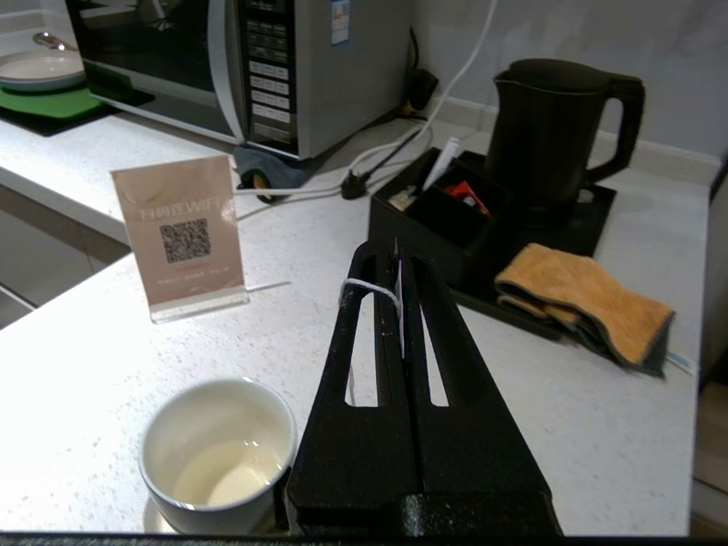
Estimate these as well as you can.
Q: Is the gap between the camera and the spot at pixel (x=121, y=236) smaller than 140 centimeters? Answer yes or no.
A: yes
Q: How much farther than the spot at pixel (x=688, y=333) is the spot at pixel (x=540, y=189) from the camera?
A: 11.2 centimeters
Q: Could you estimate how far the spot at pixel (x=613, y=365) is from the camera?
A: 48.2 centimeters
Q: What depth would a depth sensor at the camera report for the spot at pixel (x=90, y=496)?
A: 34.9 centimeters
